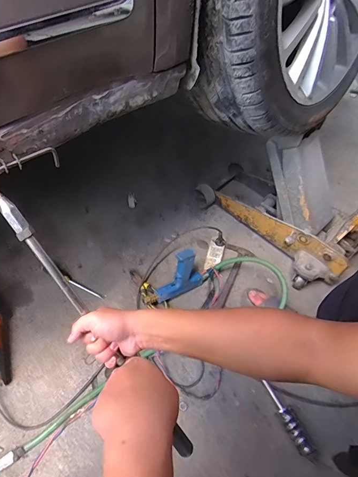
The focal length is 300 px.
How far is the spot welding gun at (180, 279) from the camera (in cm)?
95.1
